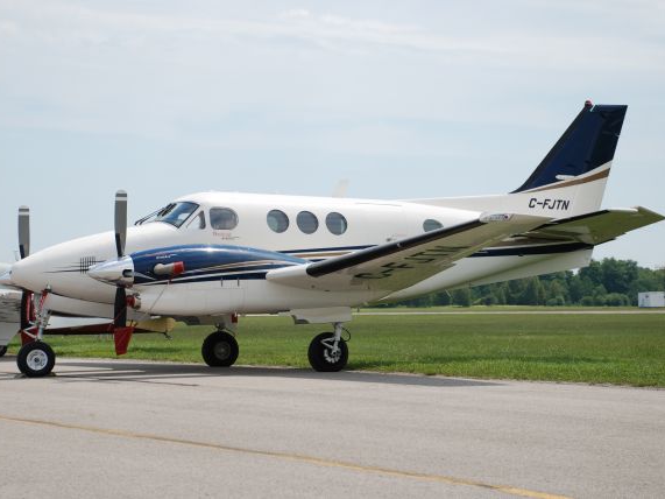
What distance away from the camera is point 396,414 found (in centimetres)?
1175

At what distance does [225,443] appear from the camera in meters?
9.40

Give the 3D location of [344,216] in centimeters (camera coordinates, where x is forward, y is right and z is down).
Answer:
(2069, 24, -70)

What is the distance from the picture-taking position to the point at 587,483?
24.8 ft

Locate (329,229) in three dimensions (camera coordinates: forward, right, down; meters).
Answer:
(20.45, -0.07, -0.42)

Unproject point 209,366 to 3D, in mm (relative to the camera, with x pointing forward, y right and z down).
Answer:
(20943, -2628, 2492)

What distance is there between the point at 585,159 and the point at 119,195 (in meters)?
10.7

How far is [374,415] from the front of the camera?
11623 millimetres

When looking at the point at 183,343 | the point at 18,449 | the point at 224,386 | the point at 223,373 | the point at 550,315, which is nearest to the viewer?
the point at 18,449

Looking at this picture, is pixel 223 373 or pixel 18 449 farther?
pixel 223 373

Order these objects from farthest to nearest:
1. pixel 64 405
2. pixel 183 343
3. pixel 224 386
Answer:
pixel 183 343 → pixel 224 386 → pixel 64 405

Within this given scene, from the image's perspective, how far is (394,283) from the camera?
63.8ft

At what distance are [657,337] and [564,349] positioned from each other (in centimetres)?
911

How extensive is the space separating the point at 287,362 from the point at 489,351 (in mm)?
6560

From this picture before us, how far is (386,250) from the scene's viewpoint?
56.7 ft

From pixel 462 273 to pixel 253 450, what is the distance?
519 inches

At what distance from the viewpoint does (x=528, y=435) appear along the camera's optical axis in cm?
1003

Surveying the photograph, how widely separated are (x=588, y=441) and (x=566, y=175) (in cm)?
1391

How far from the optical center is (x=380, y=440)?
9.70 m

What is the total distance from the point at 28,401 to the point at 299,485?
6.70 m

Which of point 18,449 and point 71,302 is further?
point 71,302

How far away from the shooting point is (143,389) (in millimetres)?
14777

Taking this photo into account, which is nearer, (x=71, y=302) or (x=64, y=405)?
(x=64, y=405)
